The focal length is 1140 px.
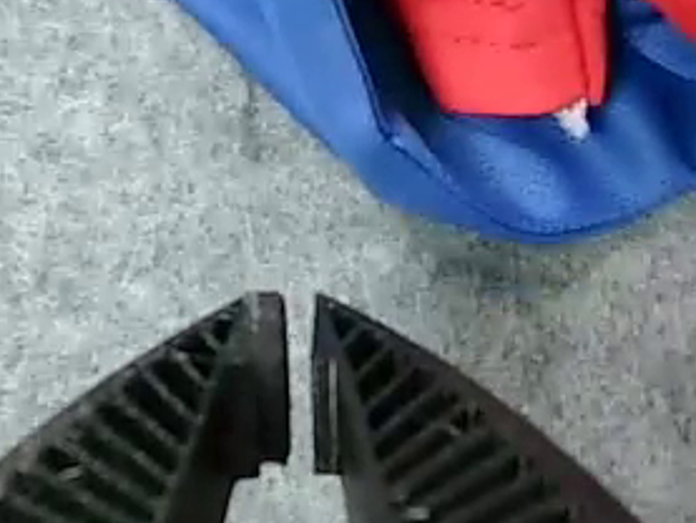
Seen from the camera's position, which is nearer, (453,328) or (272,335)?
(272,335)

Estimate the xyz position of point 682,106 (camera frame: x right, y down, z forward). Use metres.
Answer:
(0.048, -0.022, 0.165)

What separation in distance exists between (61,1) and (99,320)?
2.18 inches

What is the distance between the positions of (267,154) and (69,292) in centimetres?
3.7

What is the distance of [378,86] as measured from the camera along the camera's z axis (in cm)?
15.6

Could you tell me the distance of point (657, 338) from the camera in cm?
16.3

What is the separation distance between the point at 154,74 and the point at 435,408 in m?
0.093

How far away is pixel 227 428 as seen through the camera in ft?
0.384

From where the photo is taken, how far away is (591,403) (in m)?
0.162

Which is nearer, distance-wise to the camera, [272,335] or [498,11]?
[272,335]

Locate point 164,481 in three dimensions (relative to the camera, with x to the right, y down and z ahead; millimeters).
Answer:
(-16, 19, 100)

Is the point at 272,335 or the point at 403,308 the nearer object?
the point at 272,335

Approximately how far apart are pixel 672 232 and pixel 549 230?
0.021m

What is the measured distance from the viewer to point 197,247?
17.5cm

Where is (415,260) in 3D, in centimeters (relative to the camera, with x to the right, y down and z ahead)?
(1.0, 0.0, 17.0)

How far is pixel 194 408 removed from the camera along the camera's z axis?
0.114 metres

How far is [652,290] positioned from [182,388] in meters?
0.078

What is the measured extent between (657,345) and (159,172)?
3.10 inches

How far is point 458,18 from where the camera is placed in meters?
0.159

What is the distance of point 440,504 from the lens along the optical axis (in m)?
0.097

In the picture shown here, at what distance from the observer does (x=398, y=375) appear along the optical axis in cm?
11.5
